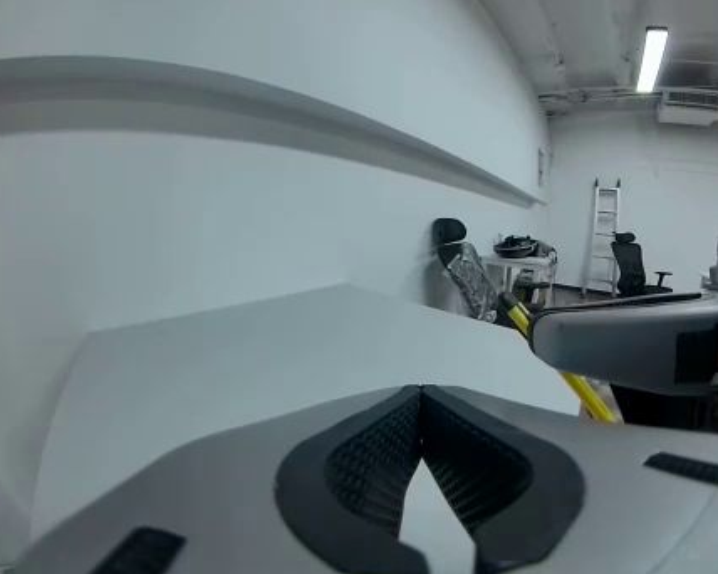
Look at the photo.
Q1. How much extra depth does pixel 636,215 have over pixel 537,344?
A1. Pixel 636,215 is farther by 210.4cm.

Q2. How much extra depth does pixel 198,121 have over the yellow pole located at 527,324?
A2. Pixel 198,121 is farther by 57.0cm.

Q3. How much extra depth does pixel 594,106 have over pixel 413,79?
A3. Pixel 594,106 is farther by 121.1cm.

Q4. Along the viewing direction, how far away is pixel 348,57?
A4. About 76.9cm.

Q5. How much distance separates the camera from pixel 329,296?
A5. That's 99.9cm.

Q6. What's the length of the vector from pixel 198,121 to the yellow pole located at 527,324?
A6. I'd say 99.5cm.

